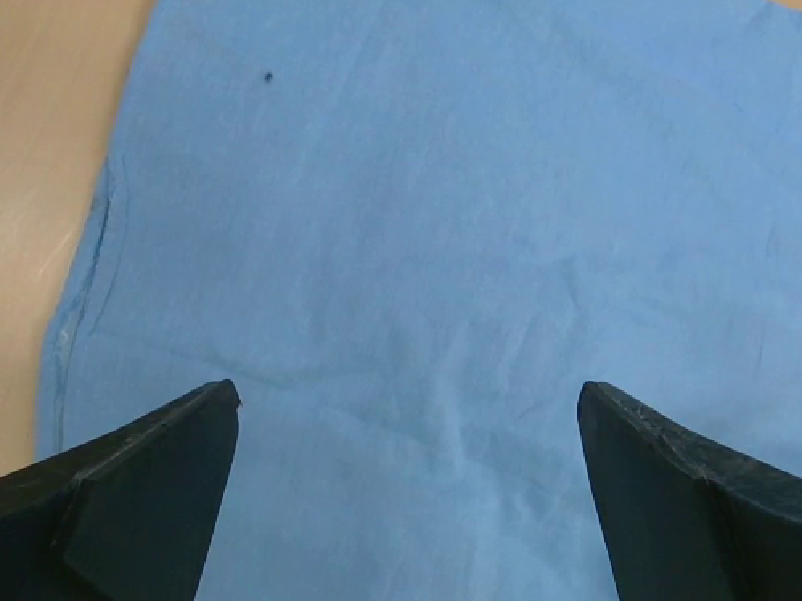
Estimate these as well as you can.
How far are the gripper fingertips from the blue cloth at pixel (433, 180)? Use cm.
16
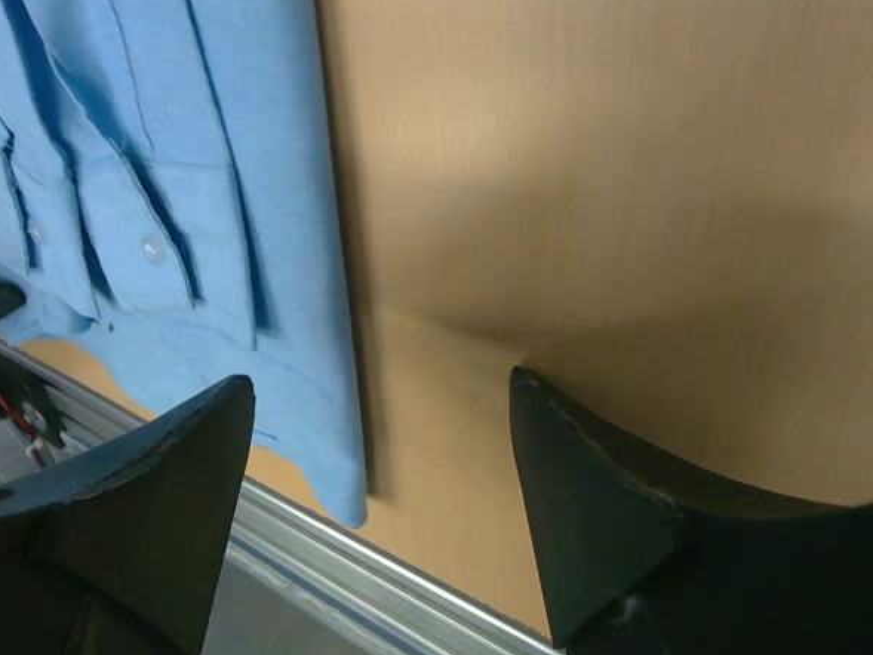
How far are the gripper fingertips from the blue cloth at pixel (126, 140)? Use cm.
11
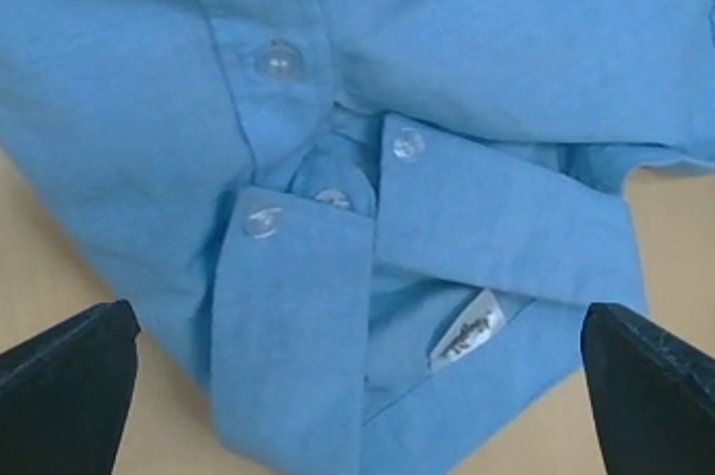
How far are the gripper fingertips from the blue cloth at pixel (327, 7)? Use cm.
11
